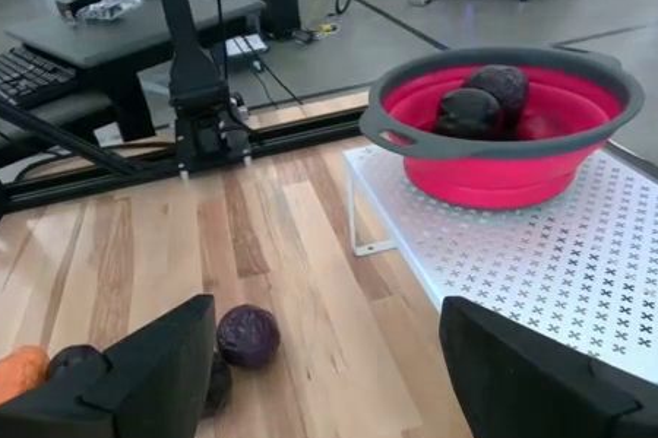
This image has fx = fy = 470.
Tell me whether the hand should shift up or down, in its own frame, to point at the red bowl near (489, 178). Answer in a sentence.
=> Go down.
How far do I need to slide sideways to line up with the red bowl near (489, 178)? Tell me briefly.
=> Just about 14.1 cm right.
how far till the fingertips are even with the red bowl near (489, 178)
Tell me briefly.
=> Approximately 24.5 cm.
